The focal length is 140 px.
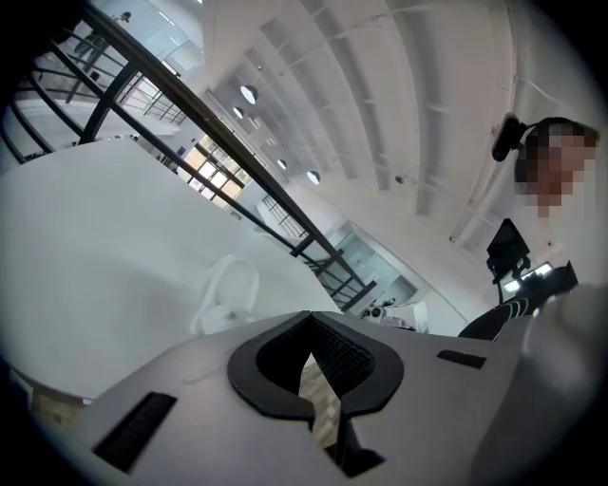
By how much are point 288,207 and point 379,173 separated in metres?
4.681

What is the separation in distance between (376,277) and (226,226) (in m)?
6.328

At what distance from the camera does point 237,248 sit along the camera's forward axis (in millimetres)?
486

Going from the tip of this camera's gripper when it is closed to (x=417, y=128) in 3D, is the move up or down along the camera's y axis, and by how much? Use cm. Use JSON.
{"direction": "up", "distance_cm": 222.1}

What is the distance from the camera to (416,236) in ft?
12.302

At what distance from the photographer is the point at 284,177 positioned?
8.029 meters

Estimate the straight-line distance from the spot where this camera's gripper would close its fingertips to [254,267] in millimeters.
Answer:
413

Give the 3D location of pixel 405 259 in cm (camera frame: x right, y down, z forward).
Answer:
(281.2, 49.0, 367.6)

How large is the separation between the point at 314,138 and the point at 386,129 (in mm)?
3081

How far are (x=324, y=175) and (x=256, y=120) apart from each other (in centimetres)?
422.0

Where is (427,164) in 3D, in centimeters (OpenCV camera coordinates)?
(279.4, -181.9, 251.4)

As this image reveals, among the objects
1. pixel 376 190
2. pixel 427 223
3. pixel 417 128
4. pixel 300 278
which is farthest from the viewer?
pixel 376 190

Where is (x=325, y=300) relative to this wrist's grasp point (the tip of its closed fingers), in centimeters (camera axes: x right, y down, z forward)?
(10.1, 30.3, 73.5)

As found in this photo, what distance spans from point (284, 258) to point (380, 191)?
5442mm

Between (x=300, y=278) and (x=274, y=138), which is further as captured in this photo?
(x=274, y=138)

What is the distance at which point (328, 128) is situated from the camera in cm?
408.3

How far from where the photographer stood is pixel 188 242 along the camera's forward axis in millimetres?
287

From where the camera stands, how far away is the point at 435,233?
3.449m

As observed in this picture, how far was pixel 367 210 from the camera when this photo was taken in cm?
502.2

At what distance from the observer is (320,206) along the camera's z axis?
6.485m

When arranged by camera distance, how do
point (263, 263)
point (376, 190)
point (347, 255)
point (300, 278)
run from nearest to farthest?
point (263, 263), point (300, 278), point (376, 190), point (347, 255)

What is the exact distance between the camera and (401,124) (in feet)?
7.761

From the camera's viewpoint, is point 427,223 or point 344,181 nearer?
point 427,223

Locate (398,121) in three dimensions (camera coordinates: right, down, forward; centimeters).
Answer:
(205.6, -276.4, 234.1)

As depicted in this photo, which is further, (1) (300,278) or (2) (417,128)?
(2) (417,128)

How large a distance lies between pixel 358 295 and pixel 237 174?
8.303 m

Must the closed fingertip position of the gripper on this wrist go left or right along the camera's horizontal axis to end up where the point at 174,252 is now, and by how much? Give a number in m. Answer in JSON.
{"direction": "left", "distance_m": 0.274}
